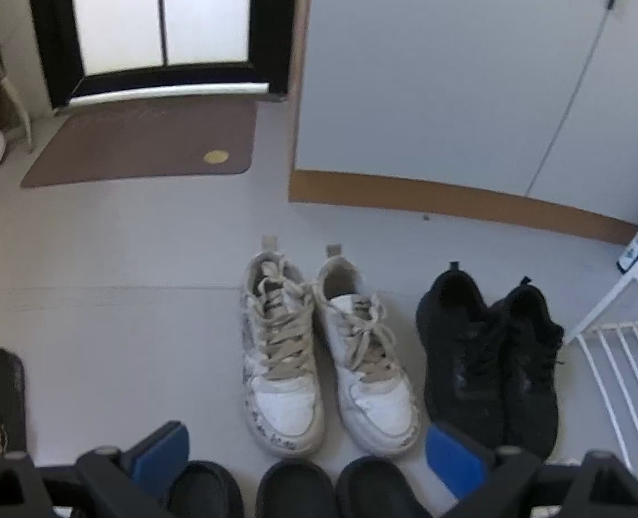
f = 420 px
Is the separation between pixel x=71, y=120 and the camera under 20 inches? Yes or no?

No

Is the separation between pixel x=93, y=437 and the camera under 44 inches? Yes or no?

Yes

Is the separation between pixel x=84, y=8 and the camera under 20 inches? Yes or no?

No

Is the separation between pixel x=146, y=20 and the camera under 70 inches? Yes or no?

Yes

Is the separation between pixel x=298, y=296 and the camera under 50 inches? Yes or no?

Yes

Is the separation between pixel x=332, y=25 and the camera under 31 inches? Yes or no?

Yes

